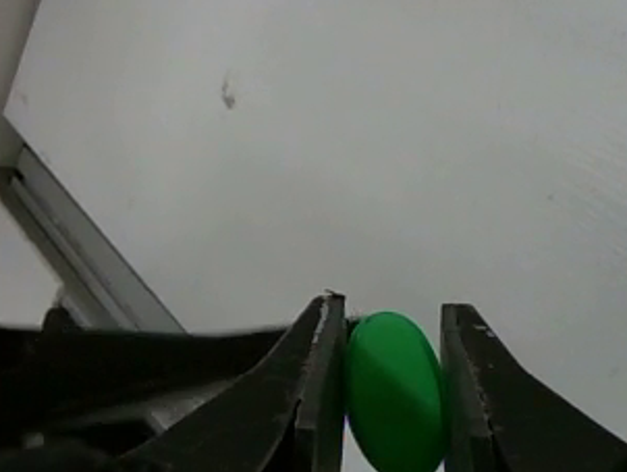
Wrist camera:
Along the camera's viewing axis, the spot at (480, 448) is 82 mm out.
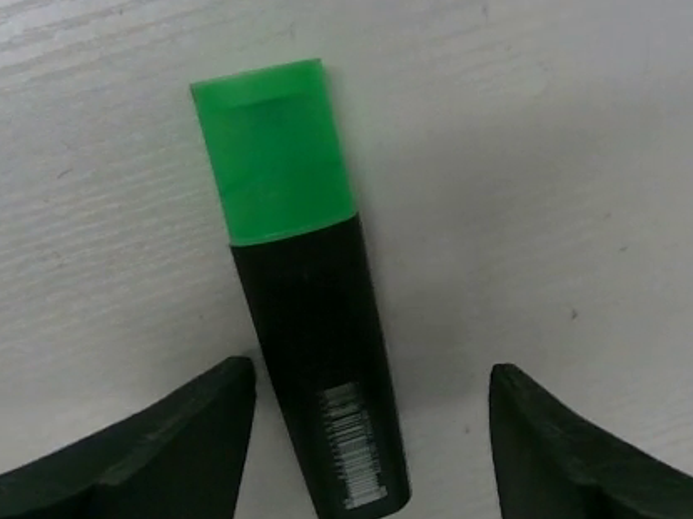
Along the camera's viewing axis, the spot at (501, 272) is 153 mm out.
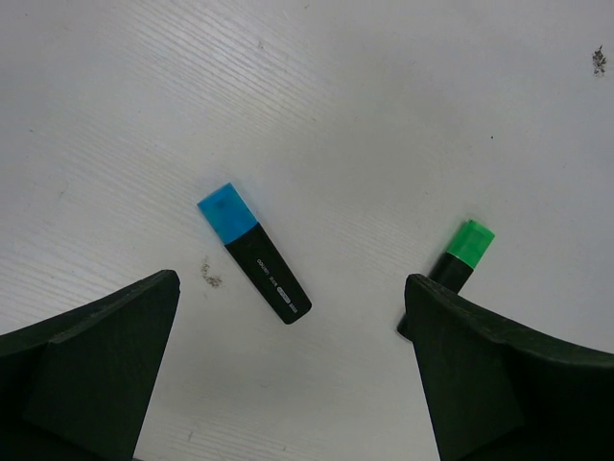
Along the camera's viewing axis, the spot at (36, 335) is 82 mm out.
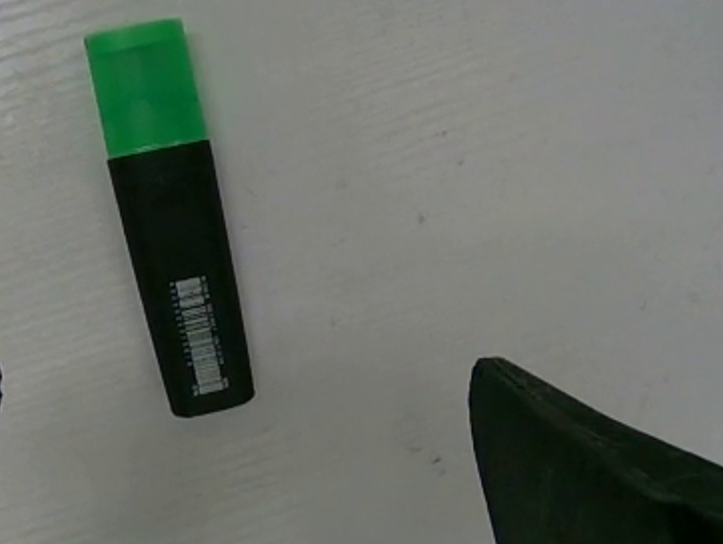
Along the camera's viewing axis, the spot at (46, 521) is 211 mm out.
